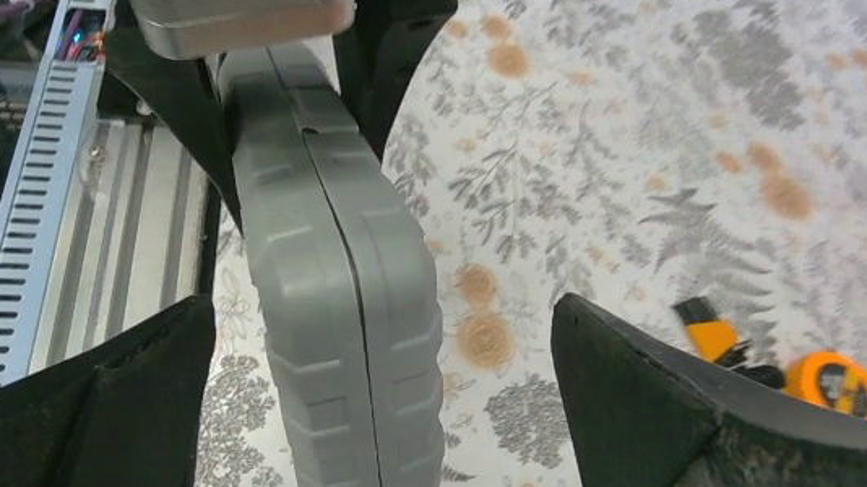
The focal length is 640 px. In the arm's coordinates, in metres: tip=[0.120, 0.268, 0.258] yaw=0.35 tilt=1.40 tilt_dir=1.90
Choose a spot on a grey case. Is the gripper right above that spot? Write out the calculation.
Grey case: pixel (340, 258)
Where the gripper would land: (374, 326)
Gap right in the picture ≈ -0.009 m
Gap up in the picture ≈ 0.015 m
Picture right, in the arm's axes = (cos(yaw), sin(yaw)) = (cos(0.35), sin(0.35)) = (0.939, 0.343)
Picture up, in the arm's axes = (-sin(yaw), cos(yaw)) = (-0.343, 0.939)
Move = gap right × picture right + gap up × picture up = -0.009 × (0.939, 0.343) + 0.015 × (-0.343, 0.939) = (-0.014, 0.011) m
Goal = tip + move = (0.120, 0.268) + (-0.014, 0.011) = (0.106, 0.279) m
Length of the move = √((-0.014)² + 0.011²) = 0.018 m
Lined up (within 0.02 m)? 0.018 < 0.02, so yes
